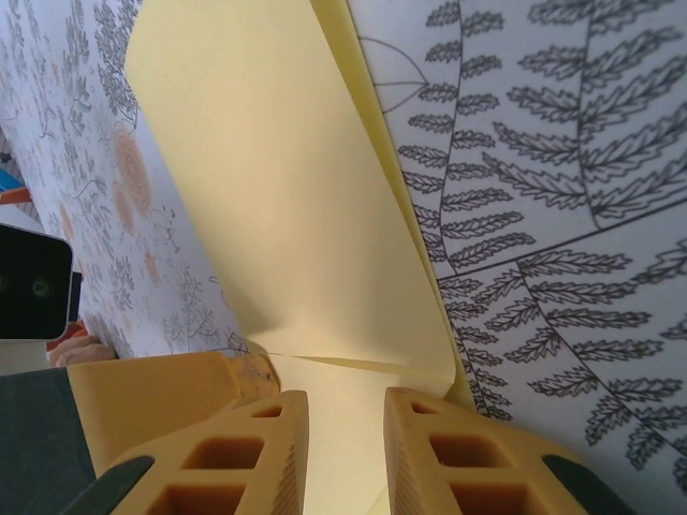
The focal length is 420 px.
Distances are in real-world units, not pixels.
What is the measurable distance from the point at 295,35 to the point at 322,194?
0.03m

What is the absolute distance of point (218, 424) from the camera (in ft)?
0.25

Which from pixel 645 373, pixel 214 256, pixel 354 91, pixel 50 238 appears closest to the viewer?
pixel 645 373

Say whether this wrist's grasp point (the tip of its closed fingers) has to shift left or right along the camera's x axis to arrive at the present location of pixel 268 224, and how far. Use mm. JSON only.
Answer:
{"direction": "left", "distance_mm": 21}

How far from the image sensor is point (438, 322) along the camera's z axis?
0.270ft

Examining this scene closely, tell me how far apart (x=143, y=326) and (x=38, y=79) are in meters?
0.19

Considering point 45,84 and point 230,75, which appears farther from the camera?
point 45,84

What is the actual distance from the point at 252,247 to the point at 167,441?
2.63 inches

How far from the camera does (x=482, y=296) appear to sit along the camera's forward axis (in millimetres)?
73

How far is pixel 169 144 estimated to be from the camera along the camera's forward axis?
14.9 centimetres

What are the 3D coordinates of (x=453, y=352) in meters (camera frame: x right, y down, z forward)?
(0.021, 0.019, 0.082)

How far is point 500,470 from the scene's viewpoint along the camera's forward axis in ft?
0.20

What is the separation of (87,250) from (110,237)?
0.344 ft

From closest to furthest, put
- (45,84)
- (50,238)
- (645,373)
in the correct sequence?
(645,373)
(50,238)
(45,84)

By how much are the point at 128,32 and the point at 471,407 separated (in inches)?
6.49

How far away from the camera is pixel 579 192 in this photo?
56 mm

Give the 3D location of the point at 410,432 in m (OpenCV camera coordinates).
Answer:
(0.011, 0.030, 0.072)

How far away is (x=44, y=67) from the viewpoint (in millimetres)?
265

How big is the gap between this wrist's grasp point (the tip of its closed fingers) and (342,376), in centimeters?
2.2

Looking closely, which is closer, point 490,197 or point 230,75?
point 490,197

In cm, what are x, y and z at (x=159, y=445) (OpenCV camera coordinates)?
(-3.0, 3.1, 6.8)

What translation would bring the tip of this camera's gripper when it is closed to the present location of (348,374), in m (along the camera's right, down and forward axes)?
(0.000, -0.002, 0.020)

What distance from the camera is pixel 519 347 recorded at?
0.07 m

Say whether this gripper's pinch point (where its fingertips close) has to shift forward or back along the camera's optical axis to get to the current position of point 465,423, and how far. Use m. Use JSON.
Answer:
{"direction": "back", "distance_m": 0.019}

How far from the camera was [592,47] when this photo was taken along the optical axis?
0.163 feet

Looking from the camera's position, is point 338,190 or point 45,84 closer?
point 338,190
